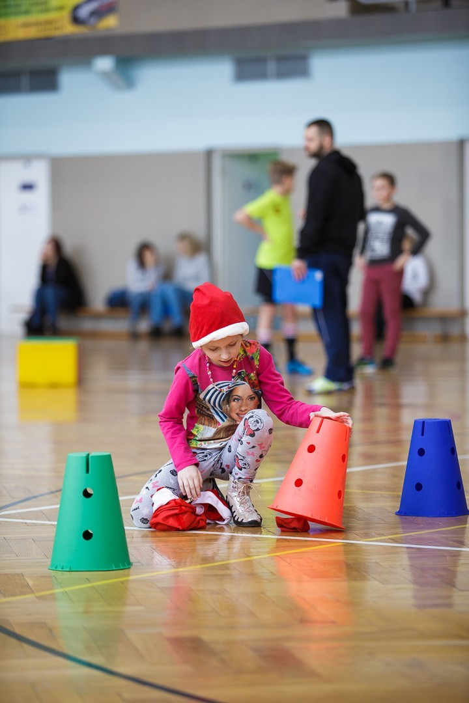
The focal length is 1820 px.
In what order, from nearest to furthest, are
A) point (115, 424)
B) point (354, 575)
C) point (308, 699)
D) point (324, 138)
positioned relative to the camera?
point (308, 699)
point (354, 575)
point (115, 424)
point (324, 138)

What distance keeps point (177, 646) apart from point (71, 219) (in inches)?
827

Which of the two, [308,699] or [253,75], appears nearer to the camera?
[308,699]

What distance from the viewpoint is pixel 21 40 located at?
75.1 feet

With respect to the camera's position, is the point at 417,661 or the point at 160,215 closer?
the point at 417,661

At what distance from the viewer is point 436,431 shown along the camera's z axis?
5.36 metres

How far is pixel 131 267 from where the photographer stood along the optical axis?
22.9m

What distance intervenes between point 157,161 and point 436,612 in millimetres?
19972

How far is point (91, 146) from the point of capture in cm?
2382

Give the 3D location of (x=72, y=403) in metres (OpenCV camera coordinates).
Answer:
(-0.95, 0.31, 10.73)

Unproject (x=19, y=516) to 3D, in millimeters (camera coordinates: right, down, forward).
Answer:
(-634, 488, 5375)

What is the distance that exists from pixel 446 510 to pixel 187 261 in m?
17.6

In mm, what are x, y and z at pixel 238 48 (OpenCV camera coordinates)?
(50, -3609, 21657)

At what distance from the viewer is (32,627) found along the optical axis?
3513mm

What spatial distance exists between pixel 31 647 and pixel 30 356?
9.42 metres

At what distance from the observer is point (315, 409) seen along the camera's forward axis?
527 centimetres

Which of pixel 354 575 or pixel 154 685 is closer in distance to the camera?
pixel 154 685

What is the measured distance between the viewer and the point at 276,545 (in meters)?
4.74

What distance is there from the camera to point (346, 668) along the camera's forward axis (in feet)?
10.1

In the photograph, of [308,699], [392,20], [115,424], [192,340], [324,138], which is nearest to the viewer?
[308,699]

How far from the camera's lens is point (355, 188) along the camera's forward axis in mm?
11069

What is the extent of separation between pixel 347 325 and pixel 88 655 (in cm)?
798

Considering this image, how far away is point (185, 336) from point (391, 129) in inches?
140
